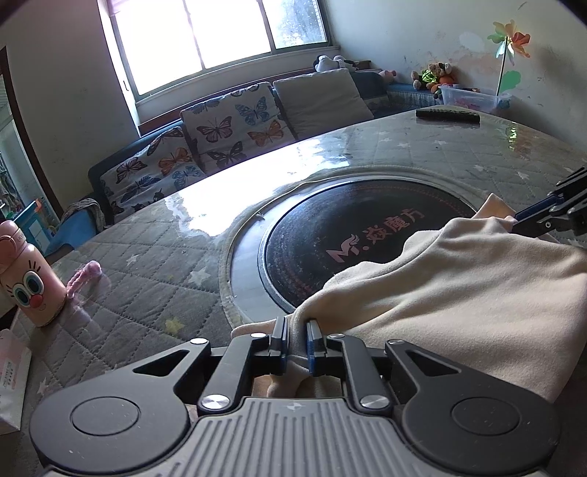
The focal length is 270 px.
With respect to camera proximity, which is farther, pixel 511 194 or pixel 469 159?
pixel 469 159

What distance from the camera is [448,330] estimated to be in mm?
124

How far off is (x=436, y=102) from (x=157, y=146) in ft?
6.022

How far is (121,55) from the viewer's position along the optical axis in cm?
155.9

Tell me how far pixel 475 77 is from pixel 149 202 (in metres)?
2.185

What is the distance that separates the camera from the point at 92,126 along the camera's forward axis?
1.285 metres

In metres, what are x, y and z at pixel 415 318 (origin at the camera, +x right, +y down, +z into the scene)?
(0.067, 0.034, 0.141)

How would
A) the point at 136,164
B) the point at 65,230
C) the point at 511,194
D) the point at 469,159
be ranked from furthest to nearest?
1. the point at 136,164
2. the point at 65,230
3. the point at 469,159
4. the point at 511,194

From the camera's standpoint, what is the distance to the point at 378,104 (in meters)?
1.830

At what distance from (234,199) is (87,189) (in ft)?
5.813

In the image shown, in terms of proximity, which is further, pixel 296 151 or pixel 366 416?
pixel 296 151

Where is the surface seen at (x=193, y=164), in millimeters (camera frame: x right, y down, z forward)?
(-616, -559, 1489)

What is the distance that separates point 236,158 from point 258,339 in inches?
64.00

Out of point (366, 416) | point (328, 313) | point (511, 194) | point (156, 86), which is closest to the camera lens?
point (366, 416)

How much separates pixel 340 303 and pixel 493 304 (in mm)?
97

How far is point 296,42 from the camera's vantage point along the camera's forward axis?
2.178 m

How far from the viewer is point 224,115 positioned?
4.849 feet

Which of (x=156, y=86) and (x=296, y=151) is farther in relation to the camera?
(x=156, y=86)

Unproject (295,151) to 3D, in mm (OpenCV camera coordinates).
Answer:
(-1, -198, 485)

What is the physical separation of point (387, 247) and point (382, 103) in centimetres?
210.0

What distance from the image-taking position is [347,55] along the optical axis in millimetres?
2235

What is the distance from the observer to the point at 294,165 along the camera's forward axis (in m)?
0.432

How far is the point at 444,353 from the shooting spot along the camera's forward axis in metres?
0.117
